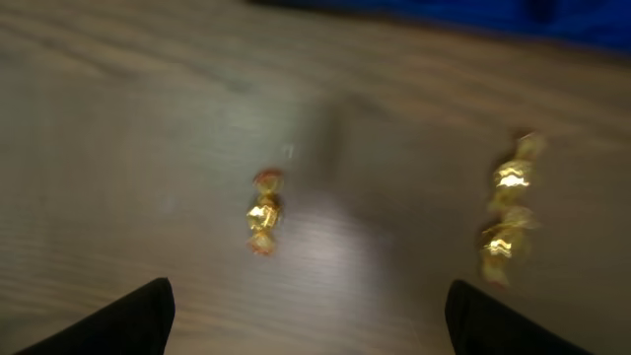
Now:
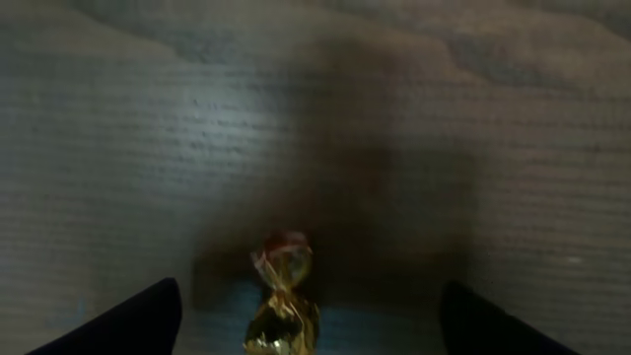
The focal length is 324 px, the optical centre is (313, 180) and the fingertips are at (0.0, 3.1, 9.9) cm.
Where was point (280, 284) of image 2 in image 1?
[265, 190]
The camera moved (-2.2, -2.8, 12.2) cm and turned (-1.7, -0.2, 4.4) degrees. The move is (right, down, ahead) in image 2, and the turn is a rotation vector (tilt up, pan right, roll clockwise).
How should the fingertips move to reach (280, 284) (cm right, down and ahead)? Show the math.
Match in image 1: (265, 190)
Lens distortion: small
Corrected for the turn = (265, 190) rotated by (1.7, 0.2, -4.4) degrees = (267, 184)
Disparity in y = 184 - 284 = -100 px
Pixels from centre = 184 - 180 = 4 px
Depth = (focal length * move down - pixels from centre * move ahead) / disparity = (324 * (-2.8) - 4 * 12.2) / (-100) = (-907.2 - 48.8) / (-100) = -956 / (-100) = 9.6 cm
Right of the camera = (x - centre x) * depth / focal length = (280 - 313) * 9.6 / 324 = -1.0 cm
Down from the camera = (y - centre y) * depth / focal length = (284 - 180) * 9.6 / 324 = 3.1 cm
Offset = (right, down, depth) - fingertips = (-1.0, 3.1, 9.6) - (0.0, 3.1, 9.9) = (-1.0, 0.0, -0.3) cm
Would the fingertips close on that exact spot? yes
